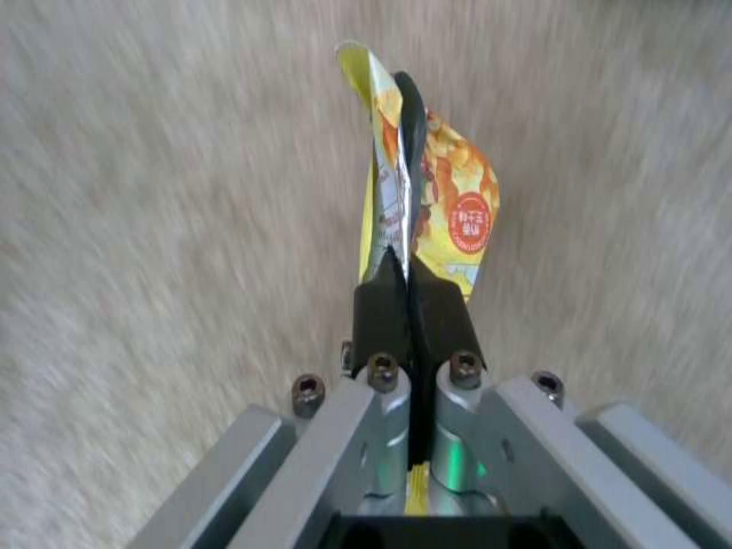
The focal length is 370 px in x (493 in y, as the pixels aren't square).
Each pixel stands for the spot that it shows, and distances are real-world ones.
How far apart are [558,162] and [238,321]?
0.152 m

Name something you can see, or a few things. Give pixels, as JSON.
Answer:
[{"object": "yellow snack wrapper", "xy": [454, 213]}]

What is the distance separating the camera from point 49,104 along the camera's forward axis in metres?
0.231

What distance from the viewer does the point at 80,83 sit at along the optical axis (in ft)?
0.741

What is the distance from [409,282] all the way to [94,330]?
180mm

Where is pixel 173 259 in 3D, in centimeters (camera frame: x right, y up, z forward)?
(-10.1, 0.3, 19.5)

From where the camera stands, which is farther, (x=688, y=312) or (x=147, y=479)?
(x=147, y=479)

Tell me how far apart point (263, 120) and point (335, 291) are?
0.251 ft

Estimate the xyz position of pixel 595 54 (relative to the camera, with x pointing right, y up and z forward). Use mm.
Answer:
(93, 64, 151)

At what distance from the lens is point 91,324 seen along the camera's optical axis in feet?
0.672

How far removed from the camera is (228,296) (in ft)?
0.603

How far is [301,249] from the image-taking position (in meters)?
0.176

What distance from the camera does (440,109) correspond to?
0.165m

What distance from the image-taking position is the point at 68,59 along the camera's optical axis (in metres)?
0.231

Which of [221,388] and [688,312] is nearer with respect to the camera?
[688,312]

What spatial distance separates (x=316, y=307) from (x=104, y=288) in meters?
0.127

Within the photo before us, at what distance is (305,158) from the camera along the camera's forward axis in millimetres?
180

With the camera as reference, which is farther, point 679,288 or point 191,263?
point 191,263
